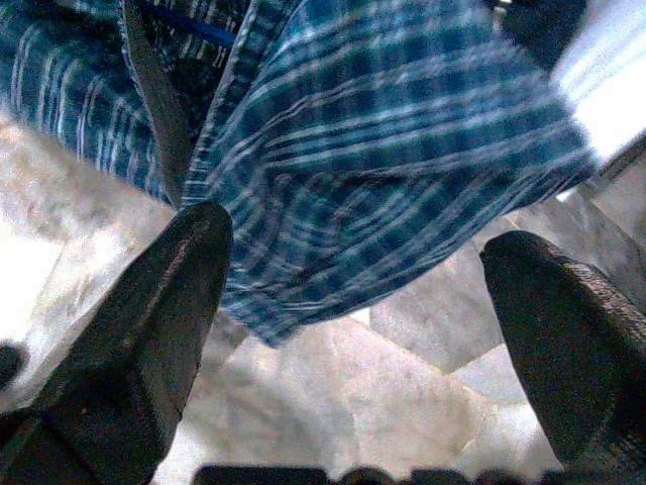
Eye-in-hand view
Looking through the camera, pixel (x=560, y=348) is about 3 inches away.
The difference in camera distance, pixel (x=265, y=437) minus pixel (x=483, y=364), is -6 inches.
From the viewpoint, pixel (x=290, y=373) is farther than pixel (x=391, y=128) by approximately 24 inches.
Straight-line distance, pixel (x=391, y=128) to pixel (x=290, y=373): 27 inches.
